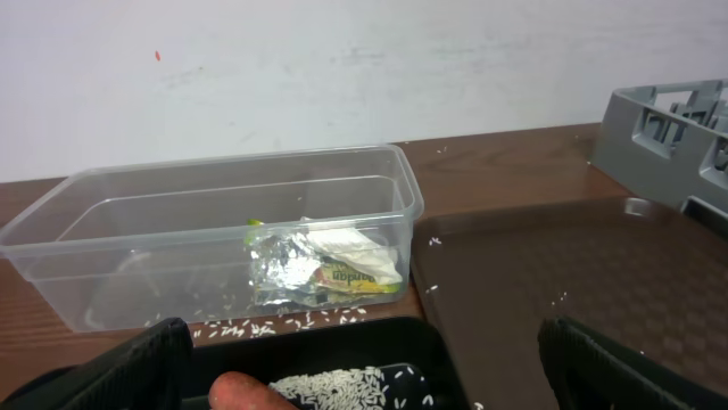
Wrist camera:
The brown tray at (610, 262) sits 343 mm from the gripper's fingertips.
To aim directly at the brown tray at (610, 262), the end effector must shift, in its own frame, down.
